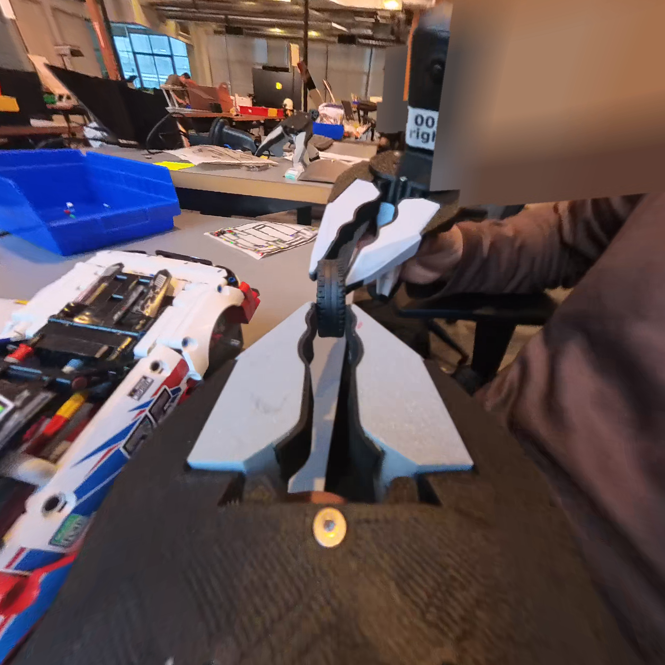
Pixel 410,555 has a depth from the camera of 1.8 inches.
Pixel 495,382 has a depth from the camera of 11.3 inches.
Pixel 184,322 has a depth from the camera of 6.6 inches.
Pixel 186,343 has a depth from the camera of 6.4 inches.
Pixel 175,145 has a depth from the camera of 34.6 inches.
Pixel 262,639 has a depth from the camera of 1.5 inches.
